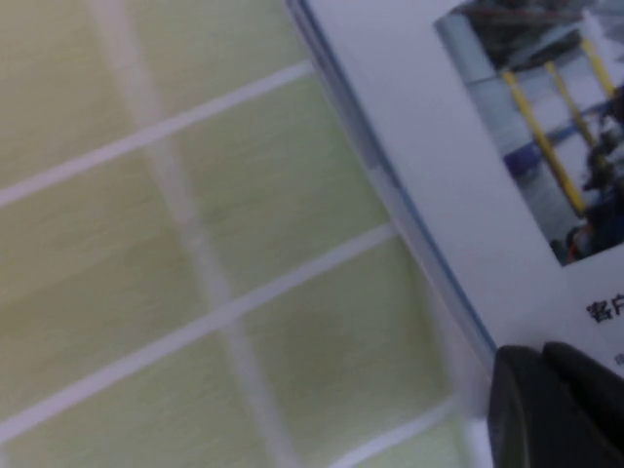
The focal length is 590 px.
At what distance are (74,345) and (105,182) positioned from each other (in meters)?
0.038

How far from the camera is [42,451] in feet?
0.434

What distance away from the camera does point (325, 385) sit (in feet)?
0.472

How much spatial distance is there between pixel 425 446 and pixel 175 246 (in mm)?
78

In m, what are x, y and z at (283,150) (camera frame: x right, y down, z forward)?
(-0.006, -0.023, 0.147)

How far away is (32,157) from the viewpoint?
0.138 m

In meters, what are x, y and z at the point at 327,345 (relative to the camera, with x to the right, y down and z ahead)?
(0.005, 0.025, 0.145)

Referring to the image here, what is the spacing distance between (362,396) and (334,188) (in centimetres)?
5.2

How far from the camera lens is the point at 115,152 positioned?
0.141 meters

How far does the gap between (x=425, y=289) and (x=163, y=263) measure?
6.6 cm

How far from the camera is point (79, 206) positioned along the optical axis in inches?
5.46

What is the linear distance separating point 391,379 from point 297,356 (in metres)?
0.024

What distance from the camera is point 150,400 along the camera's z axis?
5.41 inches

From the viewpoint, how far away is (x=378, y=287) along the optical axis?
0.147m

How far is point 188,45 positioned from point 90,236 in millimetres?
53

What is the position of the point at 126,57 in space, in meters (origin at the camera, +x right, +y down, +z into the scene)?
(-0.044, -0.045, 0.144)

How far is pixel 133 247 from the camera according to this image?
0.140 metres

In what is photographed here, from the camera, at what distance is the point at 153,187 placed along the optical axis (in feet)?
0.467
